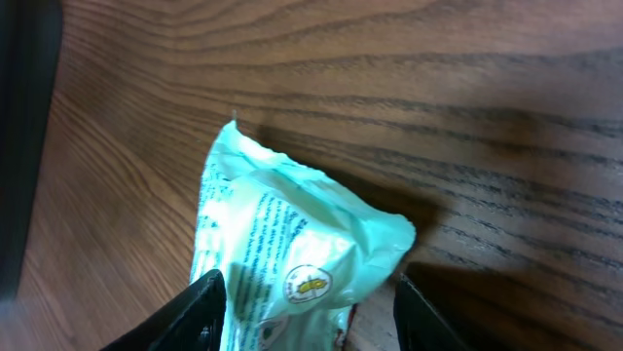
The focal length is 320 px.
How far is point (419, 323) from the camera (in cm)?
7.6
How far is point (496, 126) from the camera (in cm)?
9.0
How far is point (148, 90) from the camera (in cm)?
19.8
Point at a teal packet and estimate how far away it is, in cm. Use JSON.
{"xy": [304, 248], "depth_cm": 8.4}
